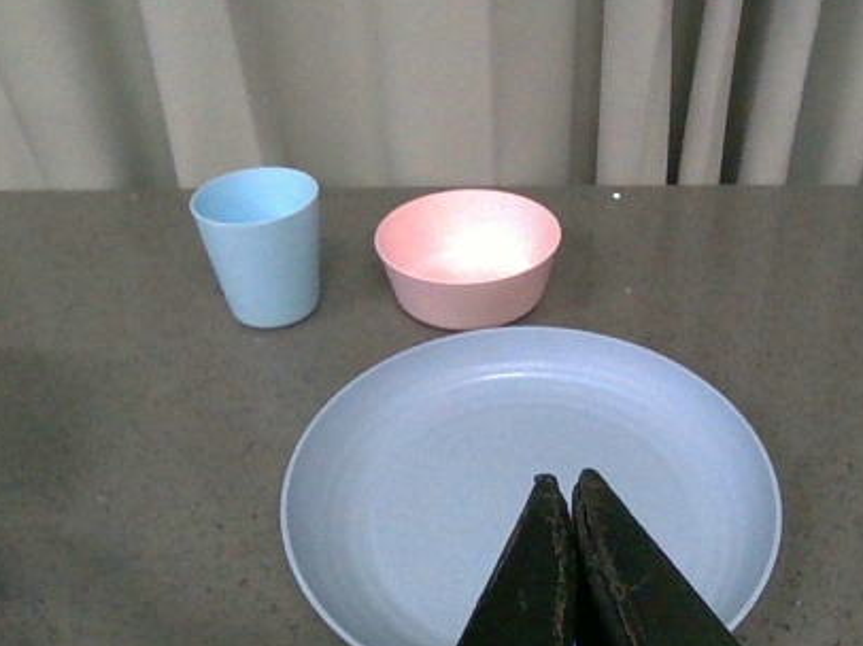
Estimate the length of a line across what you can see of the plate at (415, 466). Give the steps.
Actual span ≈ 21.8 cm
Opposite edges: (286, 541), (761, 448)
Span in the image = √((761 − 286)² + (541 − 448)²) = 484 px
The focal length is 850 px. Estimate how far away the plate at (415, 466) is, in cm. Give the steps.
Distance from the camera = focal length × actual span ÷ span in the image = 850 × 21.8 ÷ 484 = 38.3 cm
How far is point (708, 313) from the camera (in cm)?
53.8
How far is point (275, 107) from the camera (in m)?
0.677
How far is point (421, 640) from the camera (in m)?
0.337
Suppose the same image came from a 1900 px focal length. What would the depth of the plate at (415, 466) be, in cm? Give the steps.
Distance from the camera = focal length × actual span ÷ span in the image = 1900 × 21.8 ÷ 484 = 85.6 cm
